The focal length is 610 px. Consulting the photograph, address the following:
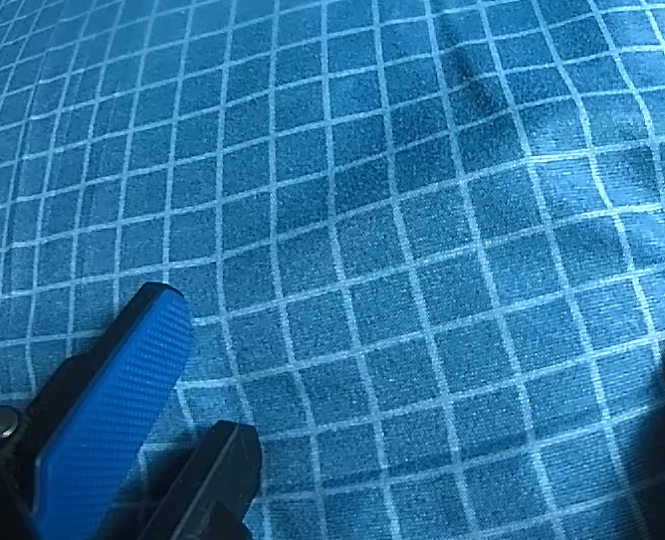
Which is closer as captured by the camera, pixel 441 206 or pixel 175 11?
pixel 441 206

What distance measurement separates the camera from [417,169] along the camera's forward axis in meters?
0.126

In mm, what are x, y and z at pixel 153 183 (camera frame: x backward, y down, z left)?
(-143, -19, 43)

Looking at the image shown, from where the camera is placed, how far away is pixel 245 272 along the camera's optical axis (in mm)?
127

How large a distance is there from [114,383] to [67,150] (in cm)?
8.6

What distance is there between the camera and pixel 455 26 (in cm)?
13.8

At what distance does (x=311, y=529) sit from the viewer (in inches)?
4.07

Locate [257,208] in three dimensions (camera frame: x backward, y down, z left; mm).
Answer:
(-132, -13, 16)

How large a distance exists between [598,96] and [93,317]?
0.404ft

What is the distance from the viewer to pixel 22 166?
157 mm

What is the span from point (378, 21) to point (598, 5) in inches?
2.24

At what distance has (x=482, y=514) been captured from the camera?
9.7 cm

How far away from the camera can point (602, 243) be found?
108 millimetres

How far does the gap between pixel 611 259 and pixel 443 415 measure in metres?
0.043

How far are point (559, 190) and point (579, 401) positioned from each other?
4.2 cm

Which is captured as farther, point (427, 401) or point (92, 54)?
point (92, 54)

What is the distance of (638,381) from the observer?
0.098 meters

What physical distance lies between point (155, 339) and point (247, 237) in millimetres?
33

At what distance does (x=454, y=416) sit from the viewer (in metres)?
0.105

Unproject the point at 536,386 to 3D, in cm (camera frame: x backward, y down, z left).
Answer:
(-10.3, 2.2, -3.5)
